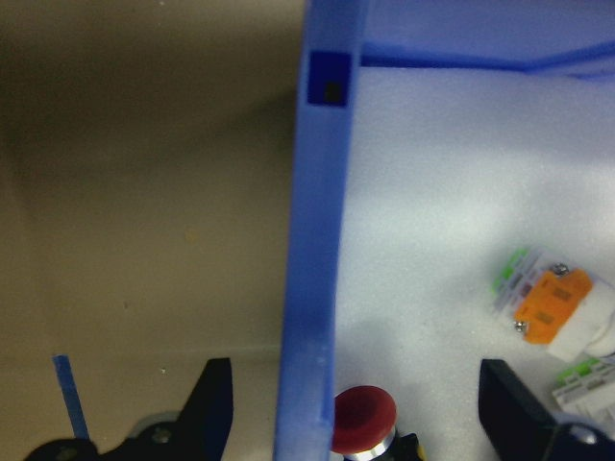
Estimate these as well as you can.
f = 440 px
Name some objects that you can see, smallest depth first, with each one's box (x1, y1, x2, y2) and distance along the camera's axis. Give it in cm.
- blue plastic bin: [275, 0, 615, 461]; 13.8 cm
- orange and white connector: [494, 248, 615, 363]; 18.0 cm
- white green connector: [553, 360, 615, 438]; 20.5 cm
- red push button: [332, 386, 397, 454]; 20.7 cm

